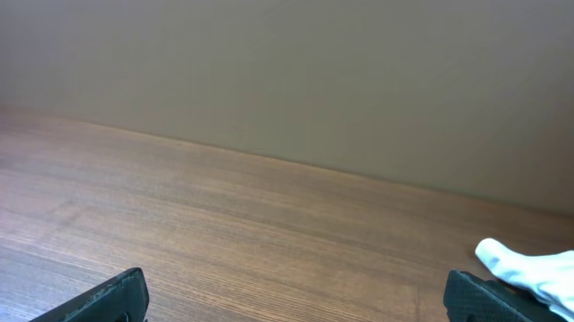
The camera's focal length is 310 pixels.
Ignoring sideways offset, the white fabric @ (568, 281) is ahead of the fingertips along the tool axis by 21.4 cm.
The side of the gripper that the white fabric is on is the right.
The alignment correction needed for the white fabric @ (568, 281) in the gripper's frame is 32.0 cm right and 20.6 cm down.
